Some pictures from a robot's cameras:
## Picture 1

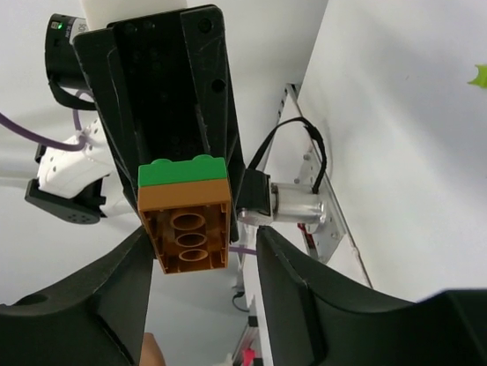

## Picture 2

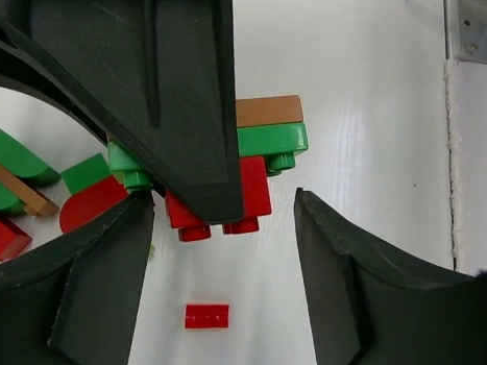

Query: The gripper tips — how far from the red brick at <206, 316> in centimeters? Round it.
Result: about 17 centimetres
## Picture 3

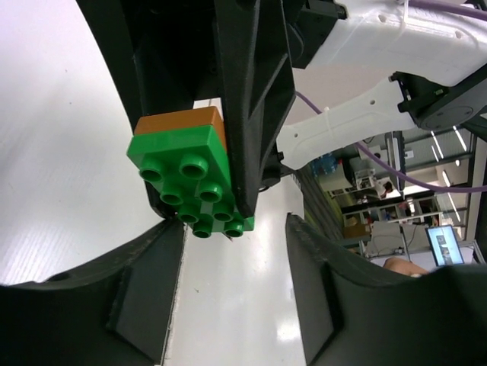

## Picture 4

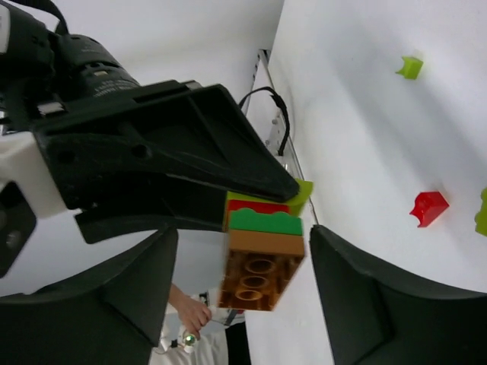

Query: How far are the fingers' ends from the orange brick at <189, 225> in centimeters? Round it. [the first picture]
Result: about 2 centimetres
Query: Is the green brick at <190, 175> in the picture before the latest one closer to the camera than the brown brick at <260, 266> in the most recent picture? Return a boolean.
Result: true
